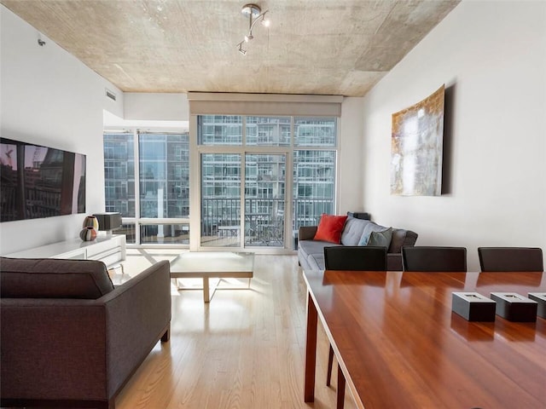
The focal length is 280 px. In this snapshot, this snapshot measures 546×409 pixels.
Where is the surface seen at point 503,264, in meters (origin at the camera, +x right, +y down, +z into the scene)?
(1.45, 0.38, 1.73)

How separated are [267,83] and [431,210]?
10.2ft

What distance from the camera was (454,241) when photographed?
2621 millimetres

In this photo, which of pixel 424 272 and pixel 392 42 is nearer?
pixel 424 272

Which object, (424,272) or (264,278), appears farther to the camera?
(264,278)

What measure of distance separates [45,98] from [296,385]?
4.04m

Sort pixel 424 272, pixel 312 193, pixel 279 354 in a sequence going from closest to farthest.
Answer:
pixel 424 272
pixel 279 354
pixel 312 193

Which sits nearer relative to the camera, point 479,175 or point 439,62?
point 479,175

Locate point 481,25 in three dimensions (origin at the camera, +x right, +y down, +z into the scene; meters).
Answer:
(1.73, -1.48, 2.28)

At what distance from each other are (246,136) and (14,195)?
3.39 meters

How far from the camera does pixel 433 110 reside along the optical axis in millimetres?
2830

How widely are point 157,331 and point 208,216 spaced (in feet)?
11.3

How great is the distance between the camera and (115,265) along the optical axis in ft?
13.7

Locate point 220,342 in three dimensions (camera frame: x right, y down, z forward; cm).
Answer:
(-42, 111, 221)

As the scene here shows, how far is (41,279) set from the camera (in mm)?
1390

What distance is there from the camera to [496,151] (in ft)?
7.01

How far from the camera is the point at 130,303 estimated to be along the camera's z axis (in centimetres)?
156

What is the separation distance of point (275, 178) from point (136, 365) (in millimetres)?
3979

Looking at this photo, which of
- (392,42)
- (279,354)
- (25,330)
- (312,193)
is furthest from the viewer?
(312,193)

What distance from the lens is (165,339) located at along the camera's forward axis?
2.21m

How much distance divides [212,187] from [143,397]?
3950 millimetres

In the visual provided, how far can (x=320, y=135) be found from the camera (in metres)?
5.26

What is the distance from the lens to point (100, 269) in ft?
4.76
